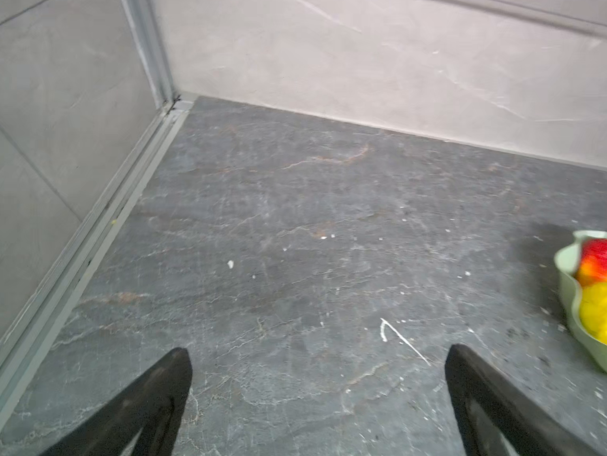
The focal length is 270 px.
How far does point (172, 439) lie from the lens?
9.0 centimetres

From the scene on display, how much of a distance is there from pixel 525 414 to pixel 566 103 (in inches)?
26.80

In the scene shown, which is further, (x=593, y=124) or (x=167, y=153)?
(x=593, y=124)

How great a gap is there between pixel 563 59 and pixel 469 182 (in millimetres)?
248

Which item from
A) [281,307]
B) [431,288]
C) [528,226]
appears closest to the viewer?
[281,307]

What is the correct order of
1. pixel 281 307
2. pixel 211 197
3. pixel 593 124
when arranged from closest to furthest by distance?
1. pixel 281 307
2. pixel 211 197
3. pixel 593 124

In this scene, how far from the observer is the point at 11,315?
0.315 metres

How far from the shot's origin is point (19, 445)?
0.251m

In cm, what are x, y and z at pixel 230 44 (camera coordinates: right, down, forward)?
(-12.9, -30.7, 47.2)

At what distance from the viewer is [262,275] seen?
347 mm

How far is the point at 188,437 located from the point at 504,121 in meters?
0.703

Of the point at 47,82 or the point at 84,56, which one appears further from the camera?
the point at 84,56

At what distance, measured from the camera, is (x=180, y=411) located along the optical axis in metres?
0.095

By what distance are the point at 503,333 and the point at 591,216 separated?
1.166ft

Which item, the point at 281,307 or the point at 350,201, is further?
the point at 350,201

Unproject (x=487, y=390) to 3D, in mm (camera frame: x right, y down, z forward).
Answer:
(51, 42, 72)

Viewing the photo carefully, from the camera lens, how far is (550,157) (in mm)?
558

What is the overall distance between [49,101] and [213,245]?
249 mm

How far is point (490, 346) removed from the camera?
1.056 ft

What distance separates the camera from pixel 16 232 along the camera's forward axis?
32.0 cm

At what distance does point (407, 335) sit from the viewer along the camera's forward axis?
0.320 meters

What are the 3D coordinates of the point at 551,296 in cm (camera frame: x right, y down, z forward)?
(36.2, 9.4, 36.7)

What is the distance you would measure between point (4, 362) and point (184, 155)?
0.303 metres
